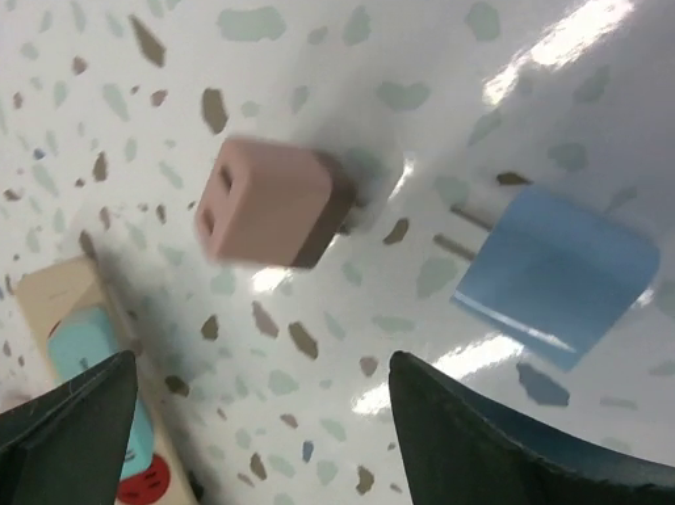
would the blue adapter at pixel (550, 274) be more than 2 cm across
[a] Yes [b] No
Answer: a
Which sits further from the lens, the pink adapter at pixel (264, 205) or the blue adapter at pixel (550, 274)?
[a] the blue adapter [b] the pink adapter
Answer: b
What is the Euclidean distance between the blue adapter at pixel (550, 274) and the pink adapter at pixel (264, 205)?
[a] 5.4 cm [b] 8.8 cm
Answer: b
